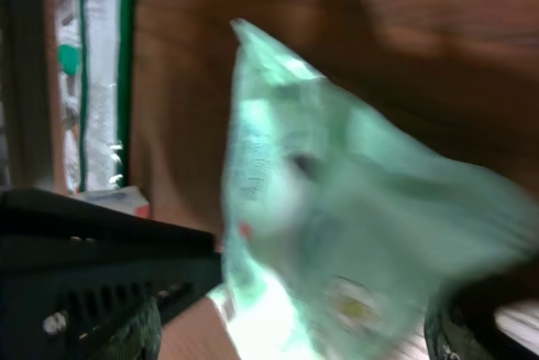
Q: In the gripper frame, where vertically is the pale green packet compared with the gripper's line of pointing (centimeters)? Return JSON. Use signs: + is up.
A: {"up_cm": 2.4}
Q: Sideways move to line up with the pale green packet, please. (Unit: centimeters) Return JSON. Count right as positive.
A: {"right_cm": 2.3}
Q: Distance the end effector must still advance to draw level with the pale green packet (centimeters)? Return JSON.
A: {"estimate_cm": 1.5}
